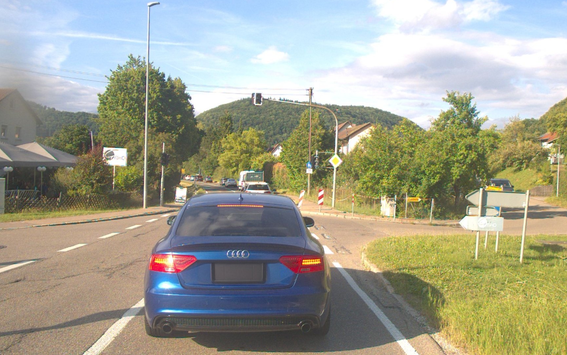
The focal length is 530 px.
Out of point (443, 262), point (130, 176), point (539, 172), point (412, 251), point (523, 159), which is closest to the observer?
point (443, 262)

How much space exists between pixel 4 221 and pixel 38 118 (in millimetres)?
38833

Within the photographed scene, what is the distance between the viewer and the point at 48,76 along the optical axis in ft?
142

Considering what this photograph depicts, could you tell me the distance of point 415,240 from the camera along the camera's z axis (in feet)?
46.2

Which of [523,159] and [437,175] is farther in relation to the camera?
[523,159]

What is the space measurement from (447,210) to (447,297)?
73.4 feet

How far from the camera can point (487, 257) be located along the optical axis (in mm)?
11465

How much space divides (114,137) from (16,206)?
3173 centimetres

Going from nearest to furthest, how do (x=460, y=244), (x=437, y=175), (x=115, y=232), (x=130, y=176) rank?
(x=460, y=244) → (x=115, y=232) → (x=437, y=175) → (x=130, y=176)

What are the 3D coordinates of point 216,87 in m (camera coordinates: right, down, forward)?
(-6.15, -7.76, 48.52)

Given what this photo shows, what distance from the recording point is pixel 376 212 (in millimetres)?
27879

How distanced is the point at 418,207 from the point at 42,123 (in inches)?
1721

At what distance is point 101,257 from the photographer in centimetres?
1118

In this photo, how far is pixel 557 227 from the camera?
2420 centimetres

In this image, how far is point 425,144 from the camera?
93.7 ft

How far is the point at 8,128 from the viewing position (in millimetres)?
51208

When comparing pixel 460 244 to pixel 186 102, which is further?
pixel 186 102

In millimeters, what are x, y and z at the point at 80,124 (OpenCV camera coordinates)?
(-19029, -4763, 49947)

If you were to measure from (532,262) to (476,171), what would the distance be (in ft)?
56.0

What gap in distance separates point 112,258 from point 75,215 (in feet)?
41.7

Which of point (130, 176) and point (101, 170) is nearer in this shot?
point (101, 170)

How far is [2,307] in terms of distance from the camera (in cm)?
665

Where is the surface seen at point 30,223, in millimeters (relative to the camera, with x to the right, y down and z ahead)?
(-9448, 1656, 19903)
